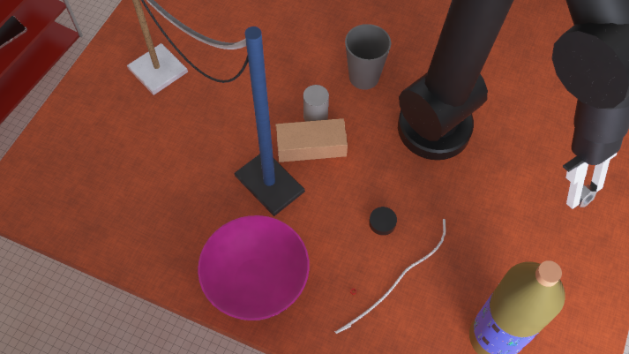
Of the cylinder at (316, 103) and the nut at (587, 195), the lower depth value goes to the nut.
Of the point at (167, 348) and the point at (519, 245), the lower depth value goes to the point at (519, 245).
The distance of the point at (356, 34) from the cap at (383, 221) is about 0.37 m.
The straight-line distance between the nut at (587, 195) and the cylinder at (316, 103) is 0.50 m.
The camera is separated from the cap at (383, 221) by 1.27 m.
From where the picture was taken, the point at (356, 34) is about 1.37 m away.
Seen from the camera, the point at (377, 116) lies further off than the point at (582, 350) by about 0.22 m.
